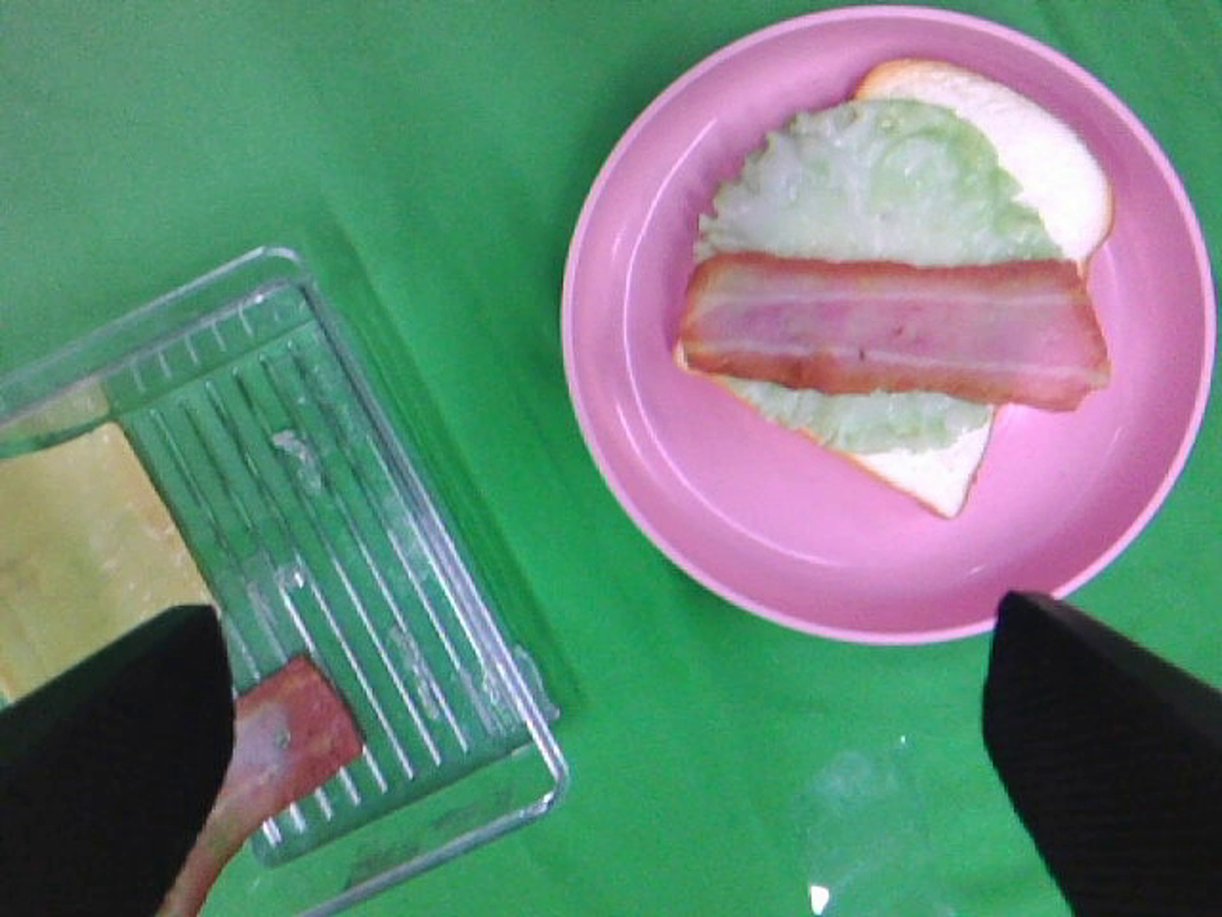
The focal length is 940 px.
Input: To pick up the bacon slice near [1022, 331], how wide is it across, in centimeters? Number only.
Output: 4.2
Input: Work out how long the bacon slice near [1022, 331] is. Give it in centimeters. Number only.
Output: 13.4
